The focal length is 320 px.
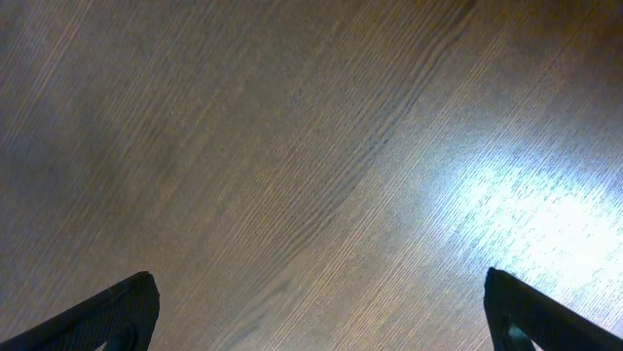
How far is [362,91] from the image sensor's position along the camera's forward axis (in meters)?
0.278

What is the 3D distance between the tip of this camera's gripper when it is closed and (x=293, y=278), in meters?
0.209

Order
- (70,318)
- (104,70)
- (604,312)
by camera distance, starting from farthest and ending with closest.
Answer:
(604,312), (104,70), (70,318)

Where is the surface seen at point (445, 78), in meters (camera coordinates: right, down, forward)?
(0.121, -0.085, 0.278)

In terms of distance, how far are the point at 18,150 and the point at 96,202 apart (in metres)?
0.081

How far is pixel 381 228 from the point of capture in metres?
0.290

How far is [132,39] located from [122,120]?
2.77 inches

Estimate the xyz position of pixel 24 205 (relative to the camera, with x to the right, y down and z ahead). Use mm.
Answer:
(-257, 28, 283)

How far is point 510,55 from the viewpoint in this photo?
27.7 cm

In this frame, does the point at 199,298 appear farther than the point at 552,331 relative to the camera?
Yes

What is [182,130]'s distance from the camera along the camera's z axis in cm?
27.9

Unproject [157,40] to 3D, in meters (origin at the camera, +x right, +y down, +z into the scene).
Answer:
(-0.131, -0.115, 0.271)

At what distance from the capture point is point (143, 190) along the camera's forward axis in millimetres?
284

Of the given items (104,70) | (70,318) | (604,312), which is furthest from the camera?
(604,312)

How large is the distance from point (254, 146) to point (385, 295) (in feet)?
0.606

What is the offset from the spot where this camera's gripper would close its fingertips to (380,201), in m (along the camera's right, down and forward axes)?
(0.065, -0.010, 0.193)

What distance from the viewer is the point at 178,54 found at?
27.2 centimetres

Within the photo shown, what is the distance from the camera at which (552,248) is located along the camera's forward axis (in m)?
0.295

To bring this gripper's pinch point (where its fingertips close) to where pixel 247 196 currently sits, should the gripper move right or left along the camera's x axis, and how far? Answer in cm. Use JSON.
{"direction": "left", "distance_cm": 5.5}

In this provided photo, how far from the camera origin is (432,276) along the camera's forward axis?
296 millimetres

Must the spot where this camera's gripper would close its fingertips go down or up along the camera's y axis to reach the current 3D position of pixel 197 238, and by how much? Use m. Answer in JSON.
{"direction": "down", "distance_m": 0.024}

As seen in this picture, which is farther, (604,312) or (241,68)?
(604,312)

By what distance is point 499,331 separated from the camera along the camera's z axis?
86 millimetres

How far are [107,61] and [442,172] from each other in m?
0.311

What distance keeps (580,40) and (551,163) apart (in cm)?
11.0

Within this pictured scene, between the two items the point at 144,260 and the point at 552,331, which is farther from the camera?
the point at 144,260

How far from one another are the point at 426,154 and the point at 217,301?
0.236 m
